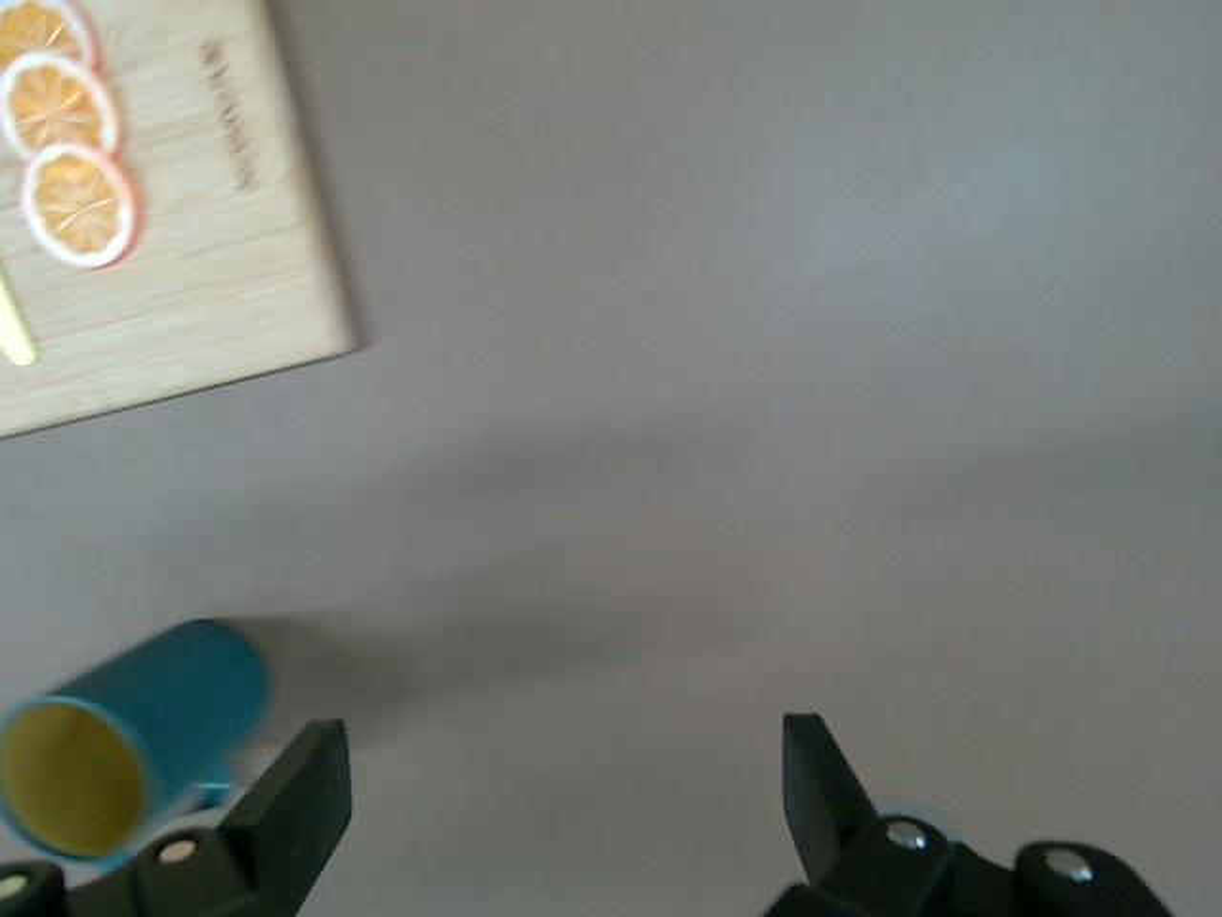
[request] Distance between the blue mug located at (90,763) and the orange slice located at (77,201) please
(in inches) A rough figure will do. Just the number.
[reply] 11
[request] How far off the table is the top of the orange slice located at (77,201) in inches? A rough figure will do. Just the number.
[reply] 1
